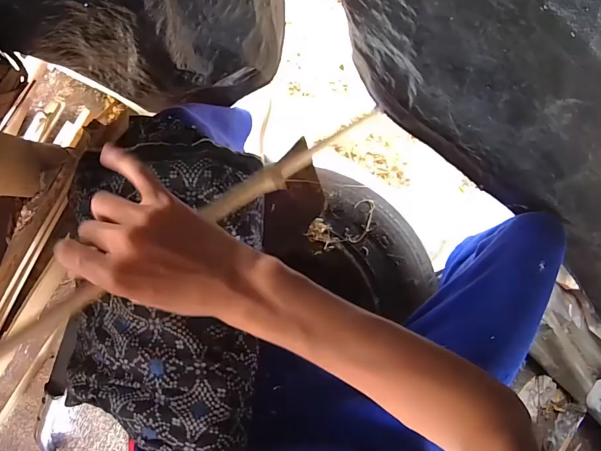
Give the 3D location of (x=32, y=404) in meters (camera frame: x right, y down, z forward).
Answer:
(-0.412, 0.294, 0.494)

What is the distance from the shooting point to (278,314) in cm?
26.1

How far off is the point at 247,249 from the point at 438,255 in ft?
2.50

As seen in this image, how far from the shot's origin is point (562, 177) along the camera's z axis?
1.387 ft

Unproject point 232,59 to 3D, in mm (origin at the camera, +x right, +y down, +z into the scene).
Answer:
(-101, -268, 607)

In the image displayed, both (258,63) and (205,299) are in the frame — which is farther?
(258,63)

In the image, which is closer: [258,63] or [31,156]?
[31,156]

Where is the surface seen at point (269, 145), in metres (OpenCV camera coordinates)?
(-0.082, -0.220, 1.107)

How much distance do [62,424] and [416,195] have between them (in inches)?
37.64

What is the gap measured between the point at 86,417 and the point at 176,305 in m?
0.41

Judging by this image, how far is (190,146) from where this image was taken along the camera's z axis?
41.0cm

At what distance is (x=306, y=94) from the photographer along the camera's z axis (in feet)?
3.55

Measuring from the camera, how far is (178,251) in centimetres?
24.4

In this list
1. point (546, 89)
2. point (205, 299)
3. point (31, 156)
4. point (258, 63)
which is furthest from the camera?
point (258, 63)

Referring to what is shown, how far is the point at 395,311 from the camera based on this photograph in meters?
0.71

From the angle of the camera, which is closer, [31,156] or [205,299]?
[205,299]

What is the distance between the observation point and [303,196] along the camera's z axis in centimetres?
64.7

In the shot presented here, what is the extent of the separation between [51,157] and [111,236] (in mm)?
315

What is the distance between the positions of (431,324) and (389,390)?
0.690 ft

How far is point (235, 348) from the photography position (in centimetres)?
35.4

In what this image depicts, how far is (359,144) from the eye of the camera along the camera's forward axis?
100.7 centimetres

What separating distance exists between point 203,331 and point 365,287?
0.44m

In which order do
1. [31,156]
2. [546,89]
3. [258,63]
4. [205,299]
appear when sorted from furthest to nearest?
[258,63], [31,156], [546,89], [205,299]
